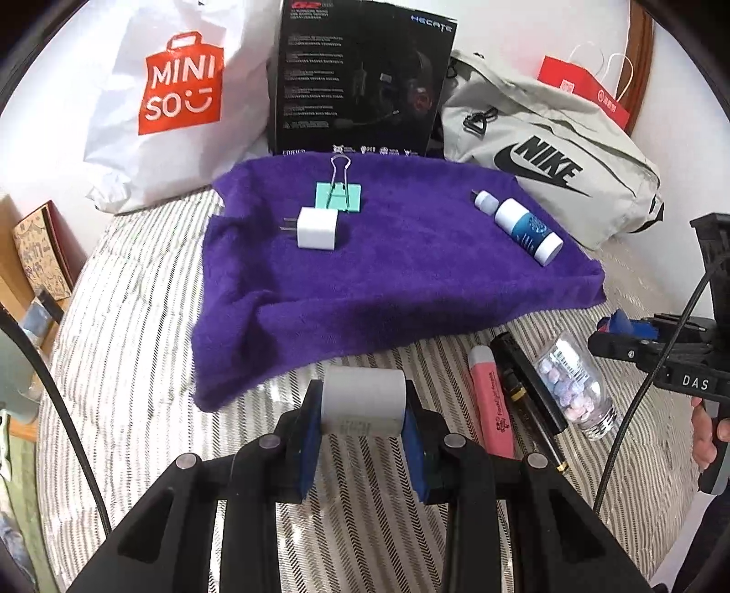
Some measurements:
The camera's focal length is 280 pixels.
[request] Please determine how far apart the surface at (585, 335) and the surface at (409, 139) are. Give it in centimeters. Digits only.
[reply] 31.8
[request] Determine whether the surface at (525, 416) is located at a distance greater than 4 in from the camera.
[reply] Yes.
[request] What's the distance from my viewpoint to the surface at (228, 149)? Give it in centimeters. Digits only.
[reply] 23.7
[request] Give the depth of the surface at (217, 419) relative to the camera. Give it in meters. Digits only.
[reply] 0.132
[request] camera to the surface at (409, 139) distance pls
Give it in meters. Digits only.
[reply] 0.321
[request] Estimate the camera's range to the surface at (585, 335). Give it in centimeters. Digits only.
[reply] 20.2
